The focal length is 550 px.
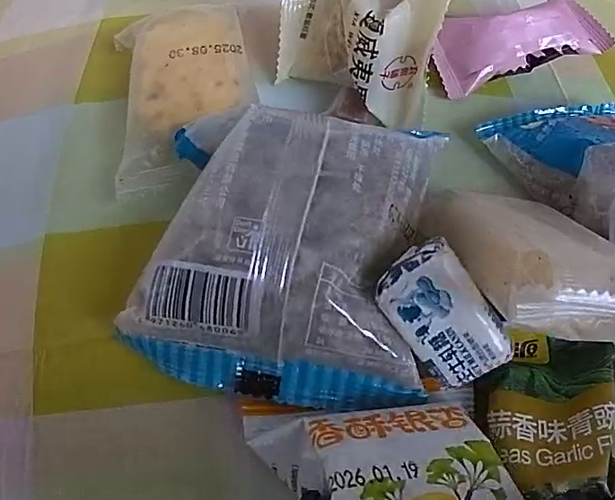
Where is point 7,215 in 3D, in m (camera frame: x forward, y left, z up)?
(0.165, 0.100, 0.016)

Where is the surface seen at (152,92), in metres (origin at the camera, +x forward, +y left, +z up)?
(0.173, 0.052, 0.052)

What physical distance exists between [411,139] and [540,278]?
5.4 centimetres

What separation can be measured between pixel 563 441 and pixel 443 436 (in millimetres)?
34

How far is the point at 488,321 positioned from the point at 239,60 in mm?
122

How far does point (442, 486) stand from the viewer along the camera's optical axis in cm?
10.0

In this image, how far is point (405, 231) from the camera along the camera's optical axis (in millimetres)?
137

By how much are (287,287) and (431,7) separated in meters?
0.088

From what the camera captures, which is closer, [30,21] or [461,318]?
[461,318]

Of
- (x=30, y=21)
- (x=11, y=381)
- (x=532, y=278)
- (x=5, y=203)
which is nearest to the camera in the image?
(x=532, y=278)

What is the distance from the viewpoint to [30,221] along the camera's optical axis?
6.48 inches

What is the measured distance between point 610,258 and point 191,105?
13.1cm

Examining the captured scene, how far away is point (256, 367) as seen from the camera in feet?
0.401

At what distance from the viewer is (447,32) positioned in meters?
0.203

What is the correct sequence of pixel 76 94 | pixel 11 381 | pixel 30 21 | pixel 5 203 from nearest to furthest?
1. pixel 11 381
2. pixel 5 203
3. pixel 76 94
4. pixel 30 21

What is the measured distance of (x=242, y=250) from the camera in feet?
0.416

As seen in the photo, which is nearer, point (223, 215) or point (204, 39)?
point (223, 215)

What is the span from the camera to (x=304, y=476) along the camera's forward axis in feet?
0.370

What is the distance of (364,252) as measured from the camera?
5.13 inches

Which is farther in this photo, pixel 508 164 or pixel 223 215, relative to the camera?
pixel 508 164

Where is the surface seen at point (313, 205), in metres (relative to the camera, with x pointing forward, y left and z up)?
(0.131, -0.001, 0.011)

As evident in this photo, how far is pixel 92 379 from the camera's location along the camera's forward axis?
140mm

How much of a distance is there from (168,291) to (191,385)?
3.0 cm
